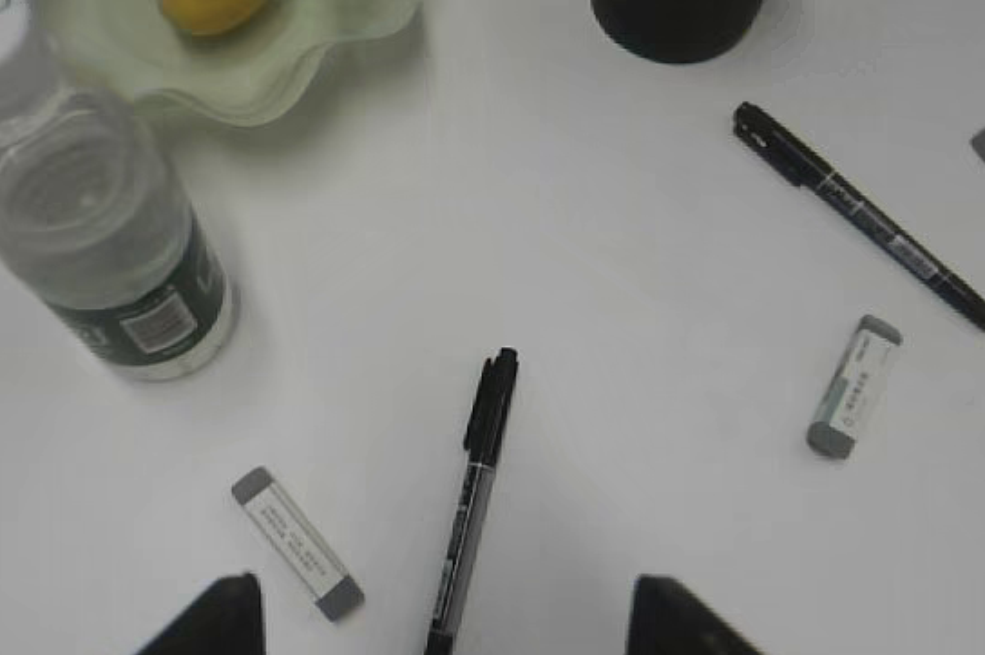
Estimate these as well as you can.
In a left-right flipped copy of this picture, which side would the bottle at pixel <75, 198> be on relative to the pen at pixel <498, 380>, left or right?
Right

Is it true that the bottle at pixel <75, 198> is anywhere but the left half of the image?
No

